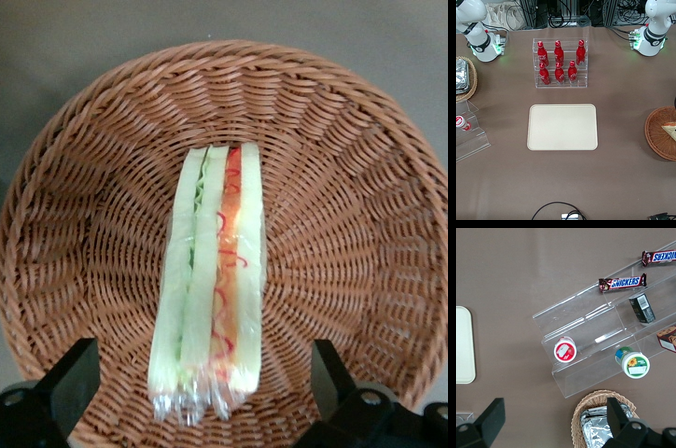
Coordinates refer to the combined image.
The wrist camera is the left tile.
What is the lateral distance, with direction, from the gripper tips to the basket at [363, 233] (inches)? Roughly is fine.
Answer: right: 4 inches
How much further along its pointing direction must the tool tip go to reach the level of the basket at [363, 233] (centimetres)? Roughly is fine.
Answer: 11 centimetres
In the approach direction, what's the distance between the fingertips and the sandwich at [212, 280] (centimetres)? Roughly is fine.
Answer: 2 centimetres
